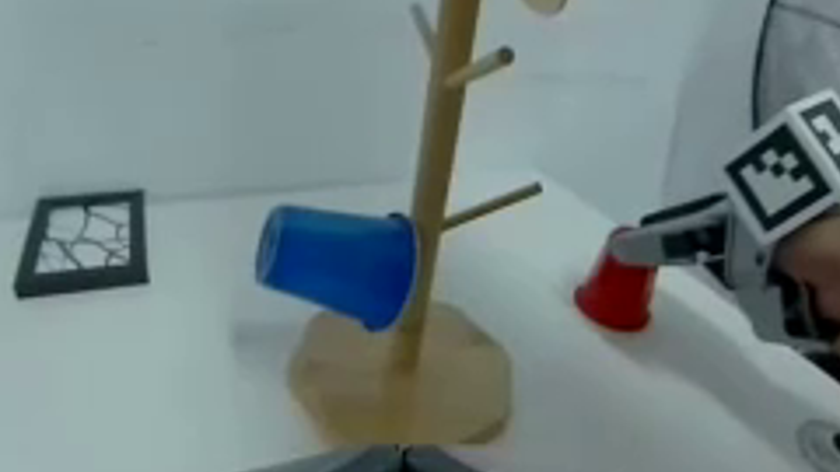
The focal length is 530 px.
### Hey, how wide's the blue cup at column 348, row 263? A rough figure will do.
2 inches

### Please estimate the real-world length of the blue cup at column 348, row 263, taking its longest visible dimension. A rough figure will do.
3 inches

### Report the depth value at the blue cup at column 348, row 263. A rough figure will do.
11 inches

